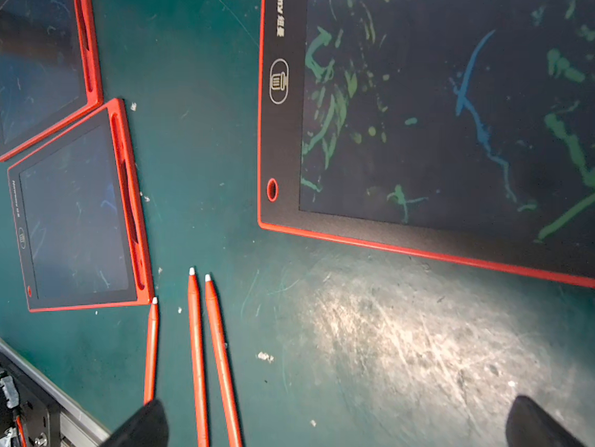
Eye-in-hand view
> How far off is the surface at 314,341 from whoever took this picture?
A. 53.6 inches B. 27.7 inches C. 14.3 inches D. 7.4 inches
D. 7.4 inches
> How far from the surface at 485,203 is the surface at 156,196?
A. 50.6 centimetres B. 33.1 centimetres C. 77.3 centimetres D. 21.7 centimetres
D. 21.7 centimetres
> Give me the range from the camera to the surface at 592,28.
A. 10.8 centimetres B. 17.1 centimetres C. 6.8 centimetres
A. 10.8 centimetres
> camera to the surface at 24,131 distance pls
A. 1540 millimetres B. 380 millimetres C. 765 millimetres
B. 380 millimetres
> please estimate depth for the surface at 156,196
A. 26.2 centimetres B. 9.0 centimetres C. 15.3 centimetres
A. 26.2 centimetres
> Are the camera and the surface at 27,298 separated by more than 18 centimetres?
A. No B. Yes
B. Yes
